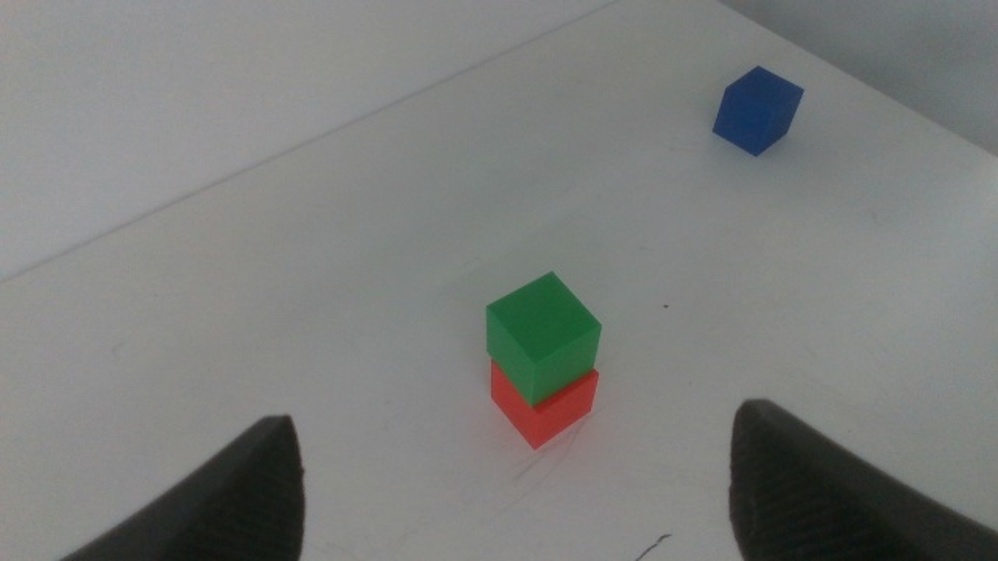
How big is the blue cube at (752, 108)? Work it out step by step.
Physical size ~ 6.6 cm
Edge pixels: (723, 94), (787, 126)
Size in the image = sqrt((787 - 723)**2 + (126 - 94)**2) = 72 px
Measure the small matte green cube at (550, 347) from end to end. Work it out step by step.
Physical size ~ 6.7 cm
Edge pixels: (513, 291), (572, 380)
Size in the image = sqrt((572 - 513)**2 + (380 - 291)**2) = 107 px
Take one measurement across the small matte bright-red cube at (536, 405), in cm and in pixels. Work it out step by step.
Physical size ~ 6.4 cm
Edge pixels: (496, 402), (589, 411)
Size in the image = sqrt((589 - 496)**2 + (411 - 402)**2) = 93 px
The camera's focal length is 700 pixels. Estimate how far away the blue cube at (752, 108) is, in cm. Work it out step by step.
Depth = focal length * physical size / size in the image = 700 * 6.6 / 72 = 64.2 cm
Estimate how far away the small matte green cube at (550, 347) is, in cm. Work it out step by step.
Depth = focal length * physical size / size in the image = 700 * 6.7 / 107 = 43.8 cm
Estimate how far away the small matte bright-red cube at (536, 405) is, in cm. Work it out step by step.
Depth = focal length * physical size / size in the image = 700 * 6.4 / 93 = 48.2 cm
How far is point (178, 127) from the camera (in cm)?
57.6
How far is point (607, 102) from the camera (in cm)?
70.9
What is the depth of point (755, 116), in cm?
62.6
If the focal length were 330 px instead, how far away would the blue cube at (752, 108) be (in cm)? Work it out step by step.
Depth = focal length * physical size / size in the image = 330 * 6.6 / 72 = 30.2 cm
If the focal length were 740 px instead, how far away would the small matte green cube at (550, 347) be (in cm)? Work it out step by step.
Depth = focal length * physical size / size in the image = 740 * 6.7 / 107 = 46.3 cm
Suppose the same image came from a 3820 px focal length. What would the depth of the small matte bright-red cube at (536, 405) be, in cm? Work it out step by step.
Depth = focal length * physical size / size in the image = 3820 * 6.4 / 93 = 262.9 cm
